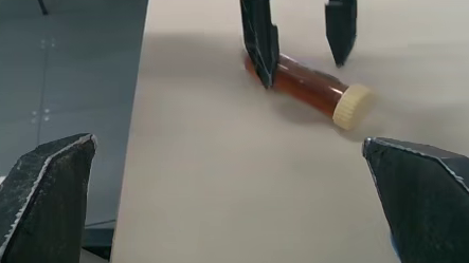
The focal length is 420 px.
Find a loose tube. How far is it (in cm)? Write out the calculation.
Location: (310, 85)
Endpoints: (275, 76), (366, 112)
Span in pixels = sqrt((366 - 275)**2 + (112 - 76)**2) = 98 px
Physical span ~ 7.0 cm
Depth = focal length * physical span / span in pixels = 420 * 7.0 / 98 = 30.0 cm
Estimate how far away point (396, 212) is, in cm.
8.7
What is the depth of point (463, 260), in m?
0.067
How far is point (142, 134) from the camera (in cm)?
29.6
